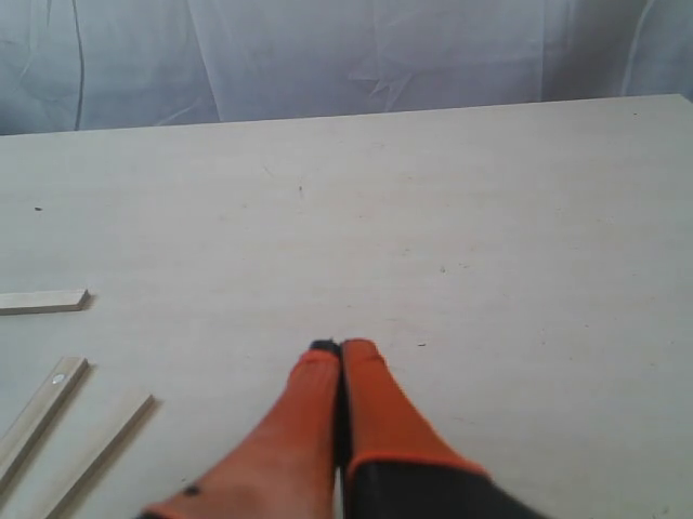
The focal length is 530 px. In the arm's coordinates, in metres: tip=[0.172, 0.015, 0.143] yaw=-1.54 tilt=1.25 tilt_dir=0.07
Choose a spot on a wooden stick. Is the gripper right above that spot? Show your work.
Wooden stick: pixel (23, 435)
Going straight down, the gripper lands: below the image
Error right in the image ≈ -0.209 m
Error up in the image ≈ 0.101 m
Image right, in the arm's axes = (cos(yaw), sin(yaw)) = (cos(-1.54), sin(-1.54)) = (0.031, -1.000)
Image up, in the arm's axes = (-sin(yaw), cos(yaw)) = (1.000, 0.031)
Move = error right × image right + error up × image up = -0.209 × (0.031, -1.000) + 0.101 × (1.000, 0.031) = (0.095, 0.212) m
New position = tip + move = (0.172, 0.015) + (0.095, 0.212) = (0.267, 0.227) m
Distance to move = √(0.095² + 0.212²) = 0.232 m
Lined up (within 0.02 m)? 0.232 ≥ 0.02, so no
